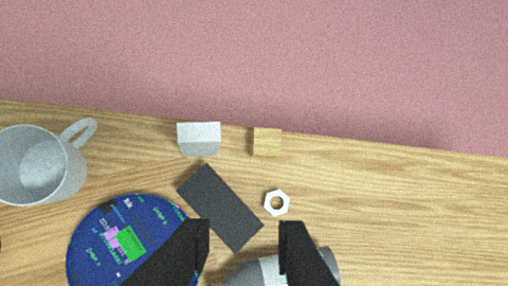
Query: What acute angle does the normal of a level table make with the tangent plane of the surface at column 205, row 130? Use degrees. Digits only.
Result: 90
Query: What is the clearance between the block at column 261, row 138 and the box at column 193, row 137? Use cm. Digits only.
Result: 5
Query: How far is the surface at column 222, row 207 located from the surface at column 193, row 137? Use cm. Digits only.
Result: 12
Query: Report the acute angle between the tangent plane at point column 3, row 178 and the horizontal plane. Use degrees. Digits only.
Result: 87
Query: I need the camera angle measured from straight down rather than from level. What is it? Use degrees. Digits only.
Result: 11
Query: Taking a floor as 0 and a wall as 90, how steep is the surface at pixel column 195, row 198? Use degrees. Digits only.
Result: 0
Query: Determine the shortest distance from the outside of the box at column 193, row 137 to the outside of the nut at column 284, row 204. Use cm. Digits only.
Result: 9
